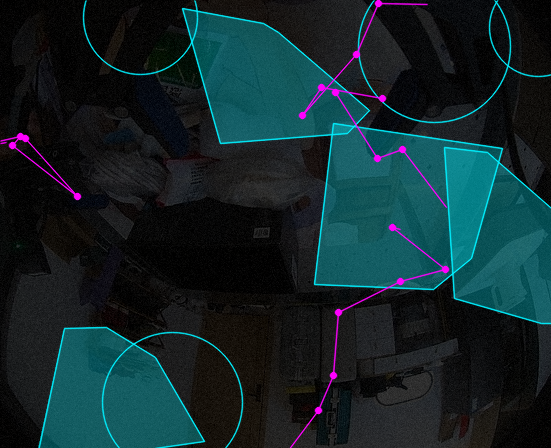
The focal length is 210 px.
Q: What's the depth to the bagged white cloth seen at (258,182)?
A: 0.106 m
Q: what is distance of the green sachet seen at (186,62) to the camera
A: 0.109 m
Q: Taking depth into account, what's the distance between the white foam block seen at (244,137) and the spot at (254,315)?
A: 2.519 m
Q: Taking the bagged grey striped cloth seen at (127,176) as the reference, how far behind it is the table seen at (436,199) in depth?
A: 0.090 m
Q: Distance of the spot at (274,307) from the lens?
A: 2.059 m
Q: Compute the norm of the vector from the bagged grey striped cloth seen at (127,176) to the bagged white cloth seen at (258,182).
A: 0.101 m
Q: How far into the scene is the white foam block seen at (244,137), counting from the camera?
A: 0.105 m
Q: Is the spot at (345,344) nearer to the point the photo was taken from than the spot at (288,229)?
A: No
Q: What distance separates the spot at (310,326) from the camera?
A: 1.648 m
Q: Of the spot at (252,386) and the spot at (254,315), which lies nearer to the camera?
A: The spot at (252,386)
